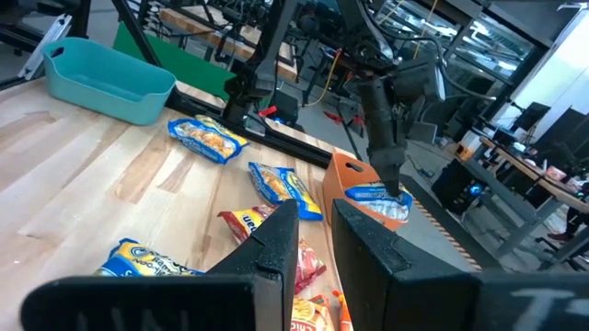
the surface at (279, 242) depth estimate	0.072 m
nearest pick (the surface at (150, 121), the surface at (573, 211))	The surface at (150, 121)
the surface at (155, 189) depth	0.450 m
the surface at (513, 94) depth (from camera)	4.745 m
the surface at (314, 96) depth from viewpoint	4.789 m
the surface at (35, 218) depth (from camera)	0.331 m
